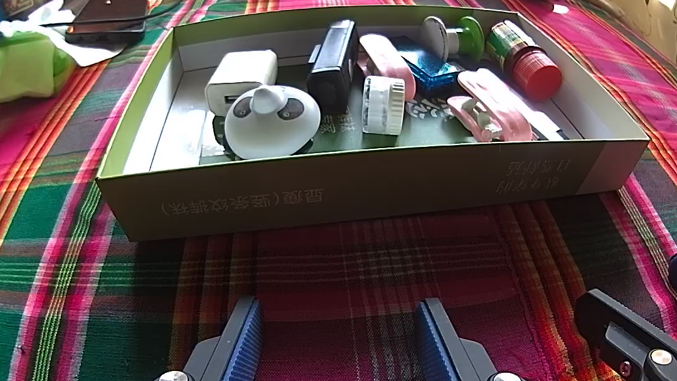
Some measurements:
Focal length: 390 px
[request] Splitting the picture with one vertical line so the white charger and the white cap at x=381, y=91 land on different sides, which side gets the white cap at x=381, y=91: right or left?
[reply] right
[request] If the robot shifts sideways to the camera's left, does it go away from or toward the green box at x=165, y=185?
[reply] toward
[request] Would nudging the white charger leftward in the camera's view give it more room from the white cap at x=381, y=91?
[reply] yes
[request] Turning the picture 90 degrees clockwise into portrait, which half would hold the green box at x=165, y=185, the top or bottom?
[reply] top
